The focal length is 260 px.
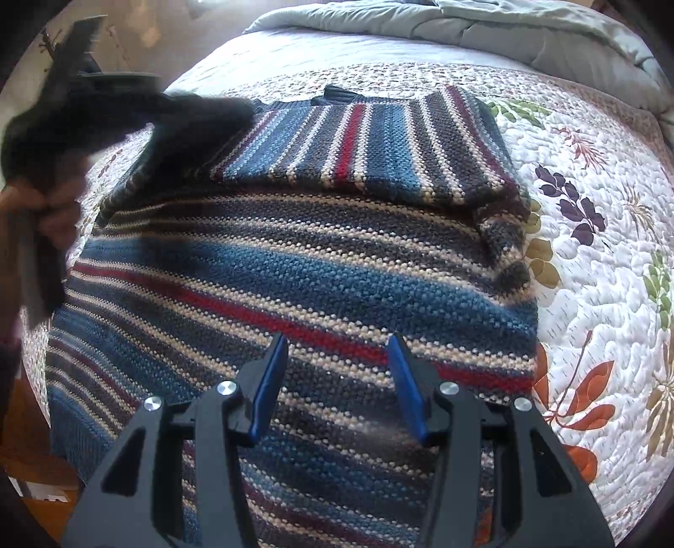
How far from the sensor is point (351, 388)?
0.403ft

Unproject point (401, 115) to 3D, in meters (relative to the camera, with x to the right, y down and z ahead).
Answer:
(0.062, -0.161, 0.216)

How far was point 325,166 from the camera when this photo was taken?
17.7cm

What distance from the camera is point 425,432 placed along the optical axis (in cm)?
6.2

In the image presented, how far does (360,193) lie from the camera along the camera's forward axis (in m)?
0.170

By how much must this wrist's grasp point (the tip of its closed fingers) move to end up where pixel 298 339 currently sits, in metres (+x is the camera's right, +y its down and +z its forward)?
(-0.024, -0.003, 0.011)

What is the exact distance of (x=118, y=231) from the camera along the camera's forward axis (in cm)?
23.8

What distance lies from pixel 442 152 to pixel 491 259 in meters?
0.088

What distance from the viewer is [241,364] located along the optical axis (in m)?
0.140

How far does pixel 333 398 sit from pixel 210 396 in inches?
2.73

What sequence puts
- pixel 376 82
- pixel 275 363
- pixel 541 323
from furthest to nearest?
1. pixel 376 82
2. pixel 541 323
3. pixel 275 363

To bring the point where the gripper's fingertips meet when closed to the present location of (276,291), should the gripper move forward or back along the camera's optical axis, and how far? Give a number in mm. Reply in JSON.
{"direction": "forward", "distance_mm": 28}

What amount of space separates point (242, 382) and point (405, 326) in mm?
85

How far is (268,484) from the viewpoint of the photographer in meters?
0.106

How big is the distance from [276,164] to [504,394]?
0.222 metres

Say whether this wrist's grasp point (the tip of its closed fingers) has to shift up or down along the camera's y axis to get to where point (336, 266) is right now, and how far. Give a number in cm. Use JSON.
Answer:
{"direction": "up", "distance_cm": 4.3}

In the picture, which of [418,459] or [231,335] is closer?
[418,459]

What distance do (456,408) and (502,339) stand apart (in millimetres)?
68

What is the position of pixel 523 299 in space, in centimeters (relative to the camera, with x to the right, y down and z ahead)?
(9.9, 1.2, 11.3)

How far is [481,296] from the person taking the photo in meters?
0.124

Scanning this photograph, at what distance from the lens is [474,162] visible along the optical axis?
14.3 centimetres

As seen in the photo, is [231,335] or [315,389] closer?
[315,389]

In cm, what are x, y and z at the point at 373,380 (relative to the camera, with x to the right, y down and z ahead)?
(1.7, 5.1, 12.2)

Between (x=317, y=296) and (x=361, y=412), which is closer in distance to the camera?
(x=361, y=412)

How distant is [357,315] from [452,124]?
0.555 ft

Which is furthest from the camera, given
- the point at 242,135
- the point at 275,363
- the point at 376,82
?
the point at 376,82

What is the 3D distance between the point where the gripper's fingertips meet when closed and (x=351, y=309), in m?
0.023
